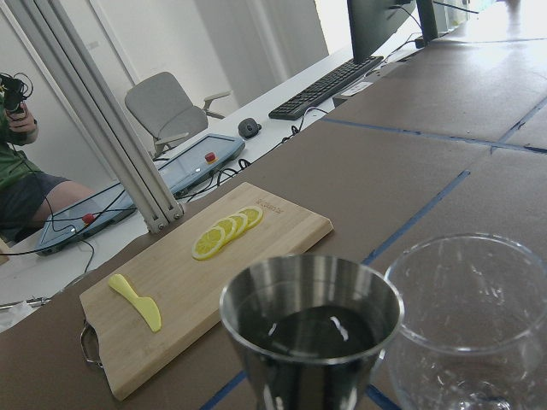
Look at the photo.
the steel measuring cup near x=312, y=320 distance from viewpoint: 8 inches
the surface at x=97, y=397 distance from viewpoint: 18 inches
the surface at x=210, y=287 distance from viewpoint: 20 inches
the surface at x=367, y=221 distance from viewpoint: 21 inches
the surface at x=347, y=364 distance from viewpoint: 7 inches
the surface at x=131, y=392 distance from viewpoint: 17 inches
